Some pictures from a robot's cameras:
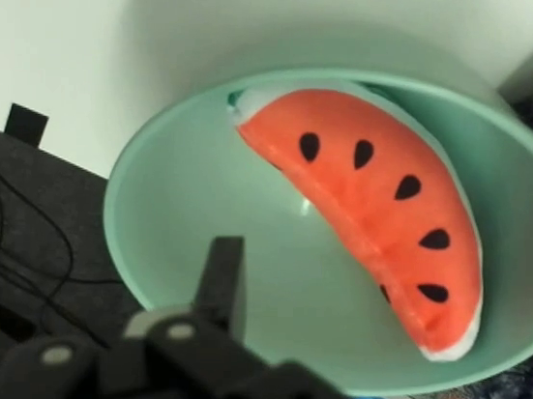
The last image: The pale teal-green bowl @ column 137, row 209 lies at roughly 10.1 inches from the camera.
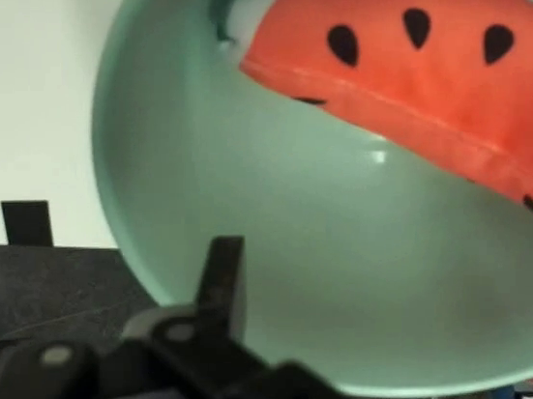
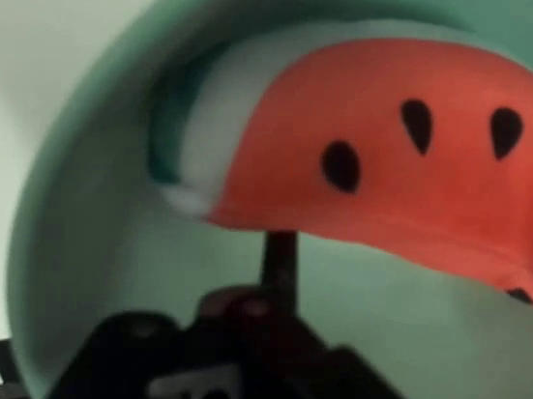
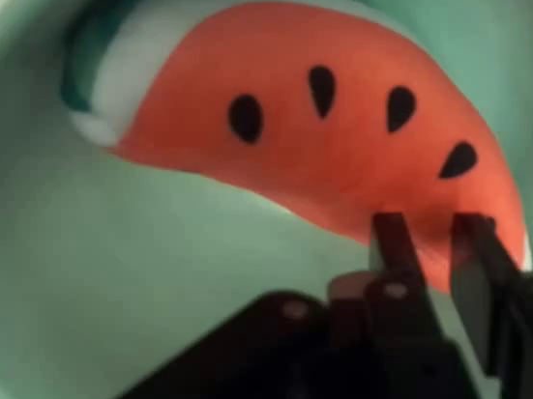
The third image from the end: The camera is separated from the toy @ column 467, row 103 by 7.3 inches.
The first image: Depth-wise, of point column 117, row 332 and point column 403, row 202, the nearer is point column 403, row 202.
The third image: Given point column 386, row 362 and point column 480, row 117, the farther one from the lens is point column 386, row 362.
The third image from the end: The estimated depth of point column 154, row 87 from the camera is 6.8 inches.
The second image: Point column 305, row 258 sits 8.8 inches from the camera.
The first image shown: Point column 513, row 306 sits 10.7 inches from the camera.
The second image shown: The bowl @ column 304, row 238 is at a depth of 8.9 inches.
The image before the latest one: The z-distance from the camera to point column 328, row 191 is 5.6 inches.
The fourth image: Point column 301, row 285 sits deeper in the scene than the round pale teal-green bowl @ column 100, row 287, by 1.4 inches.
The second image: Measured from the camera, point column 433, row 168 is 9.4 inches away.
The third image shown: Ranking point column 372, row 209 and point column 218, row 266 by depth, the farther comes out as point column 218, row 266.
